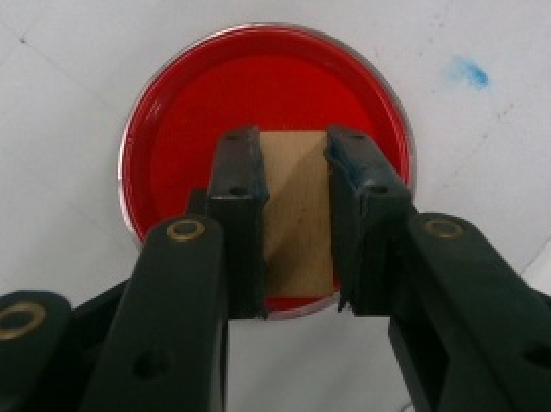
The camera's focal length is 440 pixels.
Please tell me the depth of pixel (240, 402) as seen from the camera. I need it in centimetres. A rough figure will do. roughly 13 centimetres
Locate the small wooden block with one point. (297, 210)
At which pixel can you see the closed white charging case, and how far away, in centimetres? can't see any closed white charging case
